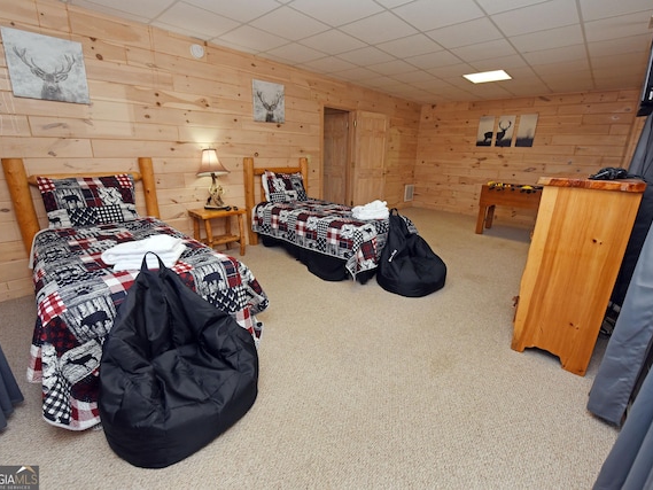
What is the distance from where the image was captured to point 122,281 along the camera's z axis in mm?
1465

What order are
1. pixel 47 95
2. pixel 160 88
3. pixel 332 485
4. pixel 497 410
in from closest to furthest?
pixel 332 485 < pixel 497 410 < pixel 47 95 < pixel 160 88

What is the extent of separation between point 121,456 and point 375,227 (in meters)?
2.23

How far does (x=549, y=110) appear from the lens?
16.3ft

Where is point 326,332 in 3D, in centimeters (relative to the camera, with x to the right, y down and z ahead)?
(0, 59, 206)

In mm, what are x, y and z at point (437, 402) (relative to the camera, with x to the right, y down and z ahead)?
(550, 776, 1486)

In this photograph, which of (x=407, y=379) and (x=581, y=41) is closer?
(x=407, y=379)

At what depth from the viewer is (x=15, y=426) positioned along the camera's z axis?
4.43 feet

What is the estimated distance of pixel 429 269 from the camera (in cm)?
265

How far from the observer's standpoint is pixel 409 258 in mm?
2722

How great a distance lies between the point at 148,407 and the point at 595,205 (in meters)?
2.16

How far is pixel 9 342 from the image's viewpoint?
1.94 meters

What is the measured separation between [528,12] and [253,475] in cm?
352

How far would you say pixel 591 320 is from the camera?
1569 mm

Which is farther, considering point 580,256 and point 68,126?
point 68,126

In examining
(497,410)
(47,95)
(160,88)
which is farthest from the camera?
(160,88)

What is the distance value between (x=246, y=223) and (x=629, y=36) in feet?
14.0

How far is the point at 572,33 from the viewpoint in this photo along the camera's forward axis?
2.68m

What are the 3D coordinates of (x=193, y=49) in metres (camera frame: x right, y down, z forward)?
(-1.37, -2.02, 3.18)

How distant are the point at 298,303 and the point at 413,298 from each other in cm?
96

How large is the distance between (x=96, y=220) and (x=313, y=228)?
5.93 feet

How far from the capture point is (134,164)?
301 centimetres

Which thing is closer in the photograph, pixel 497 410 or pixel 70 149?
pixel 497 410
